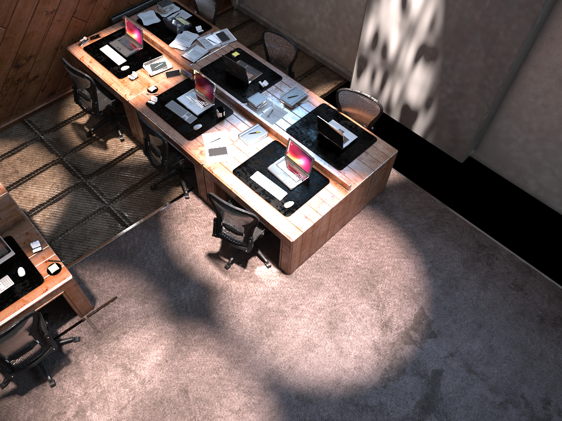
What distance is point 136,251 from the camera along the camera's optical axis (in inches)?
216

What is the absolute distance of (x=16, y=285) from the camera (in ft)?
14.5

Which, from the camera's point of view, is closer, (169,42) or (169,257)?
(169,257)

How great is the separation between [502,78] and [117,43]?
473cm

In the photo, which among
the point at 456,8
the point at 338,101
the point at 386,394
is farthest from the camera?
the point at 338,101

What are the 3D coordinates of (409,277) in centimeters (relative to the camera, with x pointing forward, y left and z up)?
(544, -144, -74)

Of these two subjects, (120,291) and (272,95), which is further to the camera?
(272,95)

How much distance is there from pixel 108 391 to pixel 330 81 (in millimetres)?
5081

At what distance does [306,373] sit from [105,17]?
5.32m

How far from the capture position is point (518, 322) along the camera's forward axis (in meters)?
5.18

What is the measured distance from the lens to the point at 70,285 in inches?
180

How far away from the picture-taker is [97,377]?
4701mm

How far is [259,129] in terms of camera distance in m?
5.56

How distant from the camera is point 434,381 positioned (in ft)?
15.7

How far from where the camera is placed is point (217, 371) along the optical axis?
188 inches

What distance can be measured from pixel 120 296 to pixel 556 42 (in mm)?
5177

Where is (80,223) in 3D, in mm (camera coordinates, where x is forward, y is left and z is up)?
(5699, 2343, -157)

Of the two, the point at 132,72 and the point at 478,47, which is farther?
the point at 132,72

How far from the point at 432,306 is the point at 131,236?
11.3 ft

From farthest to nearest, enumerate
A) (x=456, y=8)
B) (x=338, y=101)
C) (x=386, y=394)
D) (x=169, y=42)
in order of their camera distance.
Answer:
(x=169, y=42) → (x=338, y=101) → (x=456, y=8) → (x=386, y=394)

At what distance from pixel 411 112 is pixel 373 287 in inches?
97.2

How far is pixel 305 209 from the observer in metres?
5.02

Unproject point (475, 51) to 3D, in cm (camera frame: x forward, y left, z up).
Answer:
(520, -208, 170)
